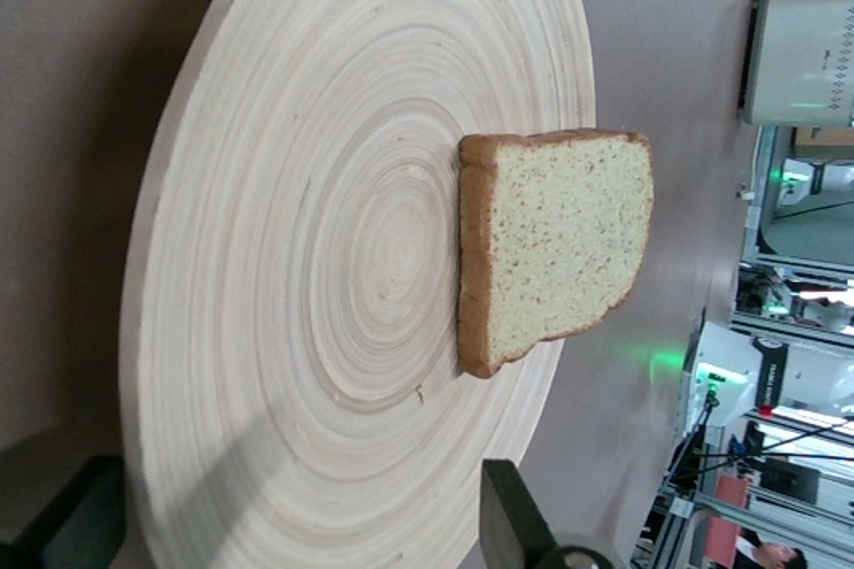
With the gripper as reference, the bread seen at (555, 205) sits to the right.
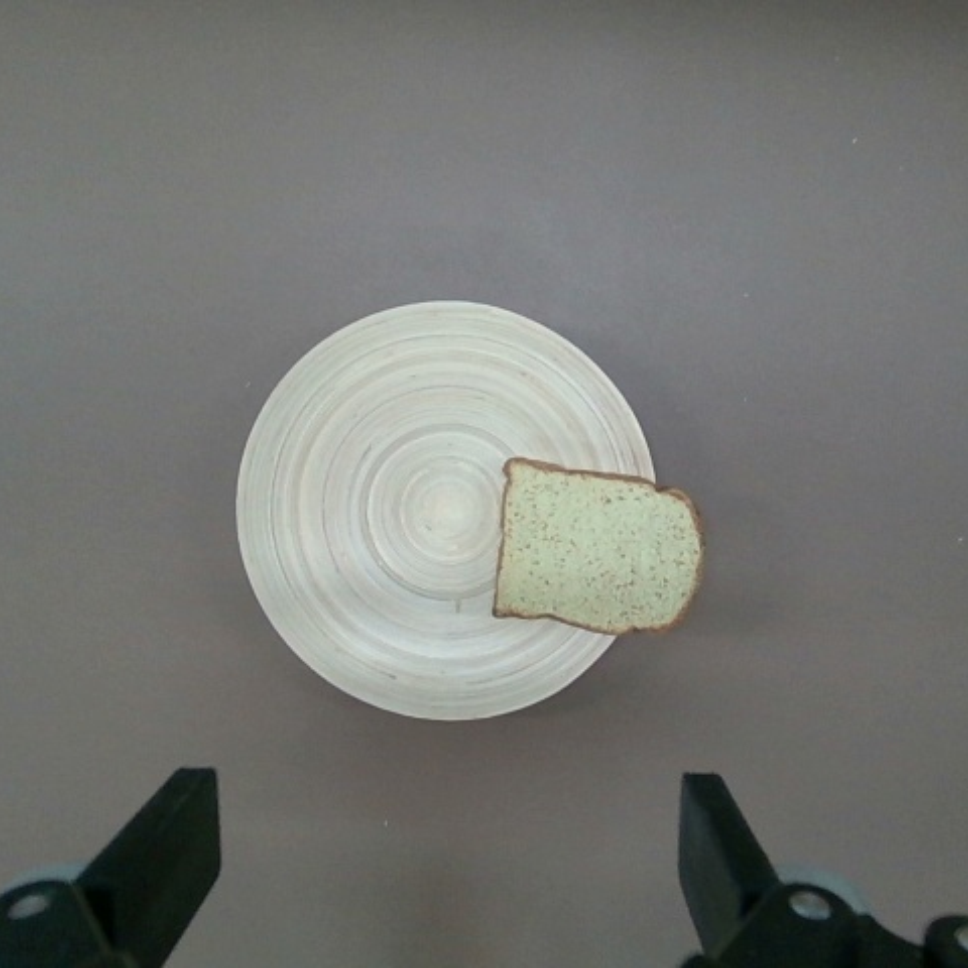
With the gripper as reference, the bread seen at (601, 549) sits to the right.
